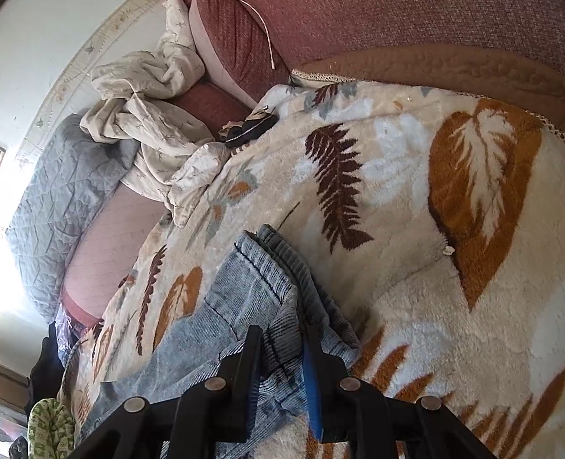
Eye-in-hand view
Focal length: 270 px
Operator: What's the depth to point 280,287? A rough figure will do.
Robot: 7 in.
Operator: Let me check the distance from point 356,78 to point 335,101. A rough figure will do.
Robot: 3 in.
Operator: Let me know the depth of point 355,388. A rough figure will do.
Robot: 3 in.
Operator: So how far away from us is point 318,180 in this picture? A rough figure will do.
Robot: 11 in.
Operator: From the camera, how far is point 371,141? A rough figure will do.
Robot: 10 in.
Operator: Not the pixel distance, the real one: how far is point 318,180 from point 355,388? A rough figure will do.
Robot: 9 in.
